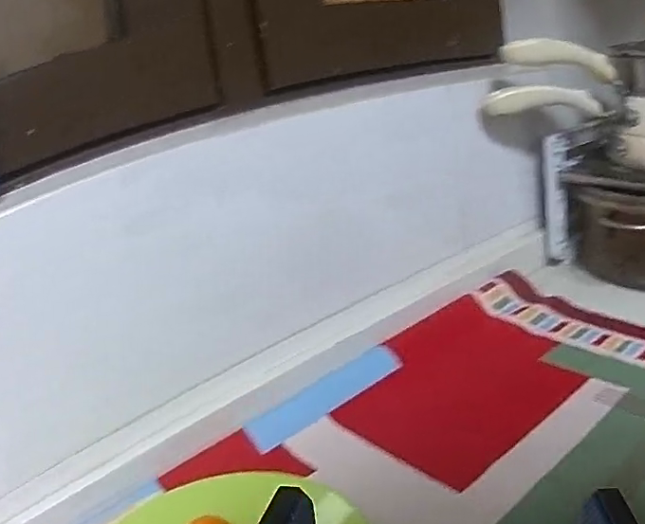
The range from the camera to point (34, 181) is 41.0 cm.
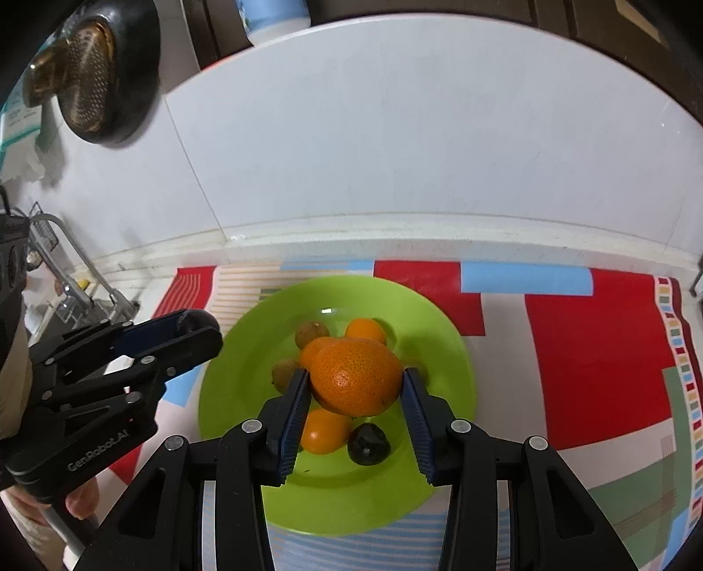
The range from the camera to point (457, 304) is 23.5 cm.
